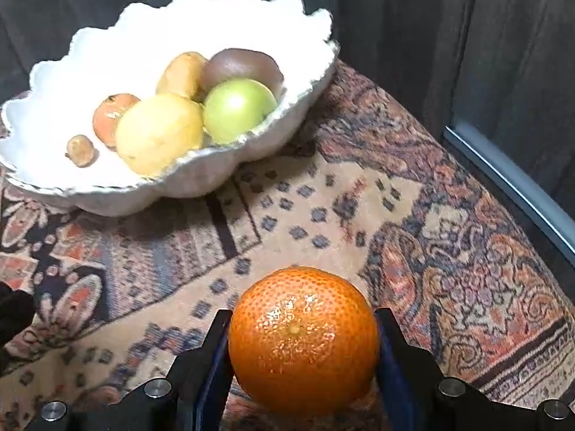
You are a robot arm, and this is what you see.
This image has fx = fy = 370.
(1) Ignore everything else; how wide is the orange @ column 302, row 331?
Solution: 4.1 cm
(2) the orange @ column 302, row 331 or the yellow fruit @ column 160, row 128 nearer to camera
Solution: The orange
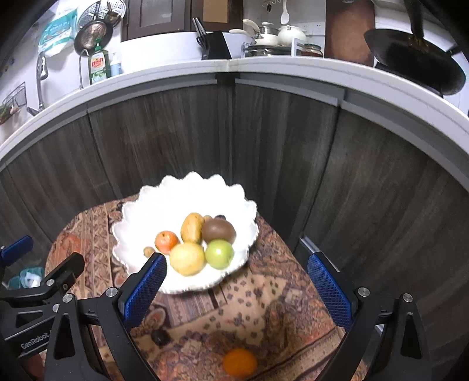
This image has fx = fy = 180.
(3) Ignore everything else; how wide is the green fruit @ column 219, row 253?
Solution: 4.5 cm
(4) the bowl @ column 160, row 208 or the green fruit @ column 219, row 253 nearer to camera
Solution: The green fruit
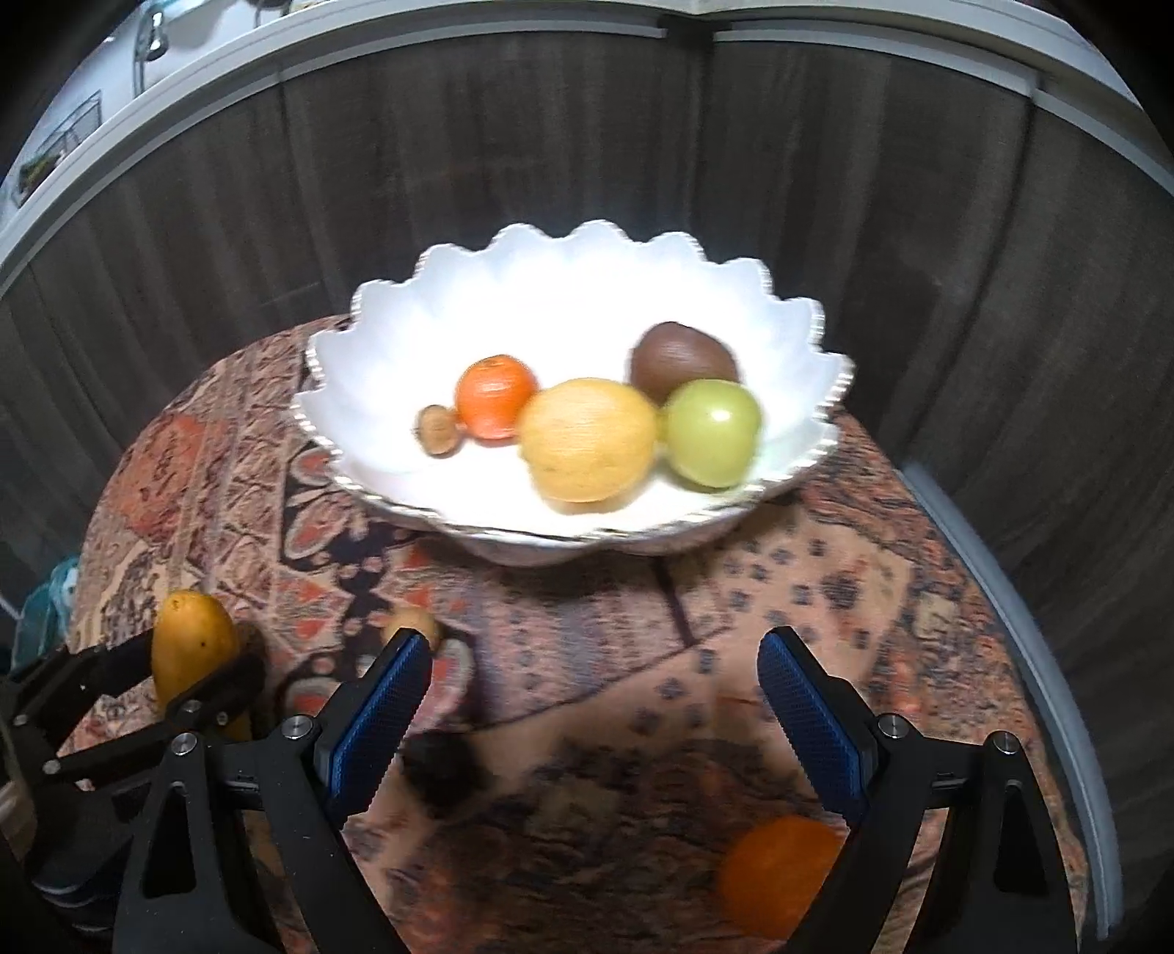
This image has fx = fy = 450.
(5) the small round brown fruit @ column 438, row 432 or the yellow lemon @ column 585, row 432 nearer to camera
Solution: The yellow lemon
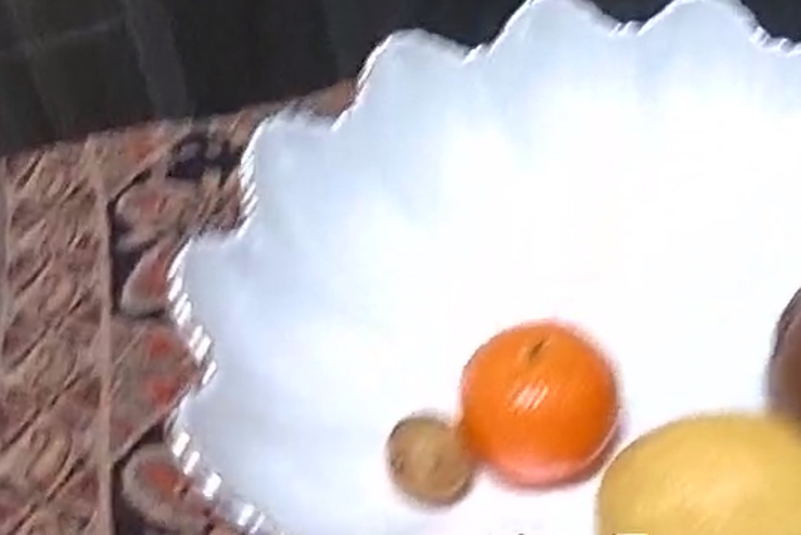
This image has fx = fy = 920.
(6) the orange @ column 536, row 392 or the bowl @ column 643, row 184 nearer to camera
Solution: The orange
